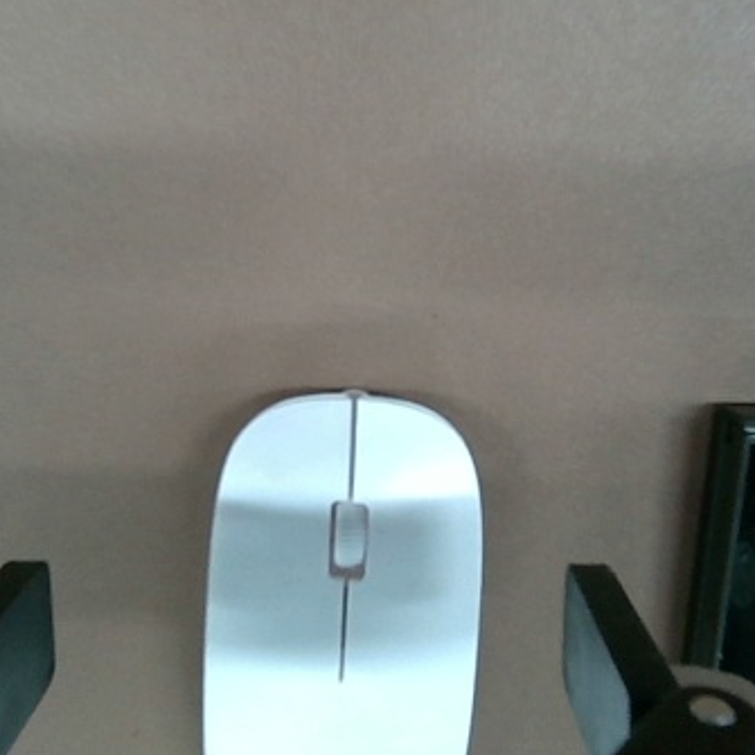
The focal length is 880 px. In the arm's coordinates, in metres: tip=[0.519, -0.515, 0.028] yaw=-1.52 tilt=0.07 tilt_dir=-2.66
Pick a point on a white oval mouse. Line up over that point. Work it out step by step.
White oval mouse: at (343, 605)
Spot straight below the gripper: (309, 589)
Error right in the picture ≈ 0.006 m
Error up in the picture ≈ -0.003 m
Picture right, in the arm's axes = (cos(yaw), sin(yaw)) = (cos(-1.52), sin(-1.52)) = (0.051, -0.999)
Picture up, in the arm's axes = (-sin(yaw), cos(yaw)) = (0.999, 0.051)
Move = error right × picture right + error up × picture up = 0.006 × (0.051, -0.999) + (-0.003) × (0.999, 0.051) = (-0.003, -0.006) m
Goal = tip + move = (0.519, -0.515) + (-0.003, -0.006) = (0.516, -0.521) m
Length of the move = √((-0.003)² + (-0.006)²) = 0.007 m
Lined up before the move (within 0.02 m)? 0.007 < 0.02, so yes
